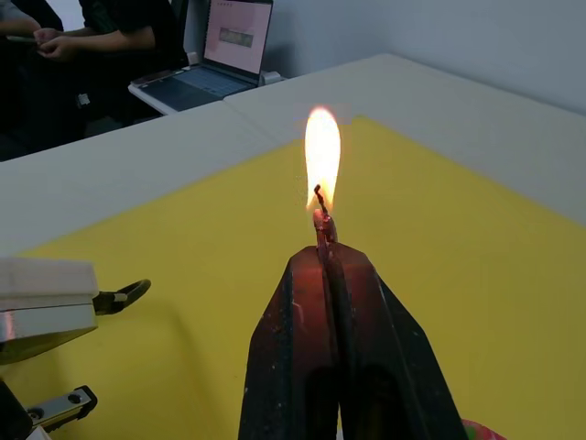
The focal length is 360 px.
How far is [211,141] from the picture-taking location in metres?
0.471

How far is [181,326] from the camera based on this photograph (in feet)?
0.807

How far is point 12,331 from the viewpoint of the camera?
0.123 m

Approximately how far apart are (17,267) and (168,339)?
129 mm

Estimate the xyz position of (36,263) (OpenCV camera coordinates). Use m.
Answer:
(-0.098, 0.017, 0.134)

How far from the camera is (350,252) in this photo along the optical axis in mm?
85

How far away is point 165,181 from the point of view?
1.313 feet

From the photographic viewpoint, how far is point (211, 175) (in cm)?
40.3

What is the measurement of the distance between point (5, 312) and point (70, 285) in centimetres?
2.3

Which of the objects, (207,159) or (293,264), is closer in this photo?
(293,264)

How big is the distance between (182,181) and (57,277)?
266 millimetres

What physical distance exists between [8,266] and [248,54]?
1.022 meters

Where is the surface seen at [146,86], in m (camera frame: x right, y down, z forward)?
(-0.460, -0.412, 1.101)

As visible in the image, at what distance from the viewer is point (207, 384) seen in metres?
0.214

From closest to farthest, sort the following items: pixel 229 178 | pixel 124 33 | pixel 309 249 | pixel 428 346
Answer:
1. pixel 428 346
2. pixel 309 249
3. pixel 229 178
4. pixel 124 33

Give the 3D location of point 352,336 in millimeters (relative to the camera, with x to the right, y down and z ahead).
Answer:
(10, 21, 63)

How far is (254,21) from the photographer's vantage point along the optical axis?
980mm

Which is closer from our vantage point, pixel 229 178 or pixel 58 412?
pixel 58 412

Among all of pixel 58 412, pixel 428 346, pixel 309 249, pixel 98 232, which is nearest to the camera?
pixel 428 346

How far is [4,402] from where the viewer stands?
142mm

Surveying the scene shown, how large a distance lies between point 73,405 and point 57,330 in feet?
0.198

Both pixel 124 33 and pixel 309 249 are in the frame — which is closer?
pixel 309 249

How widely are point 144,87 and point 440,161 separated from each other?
3.271ft
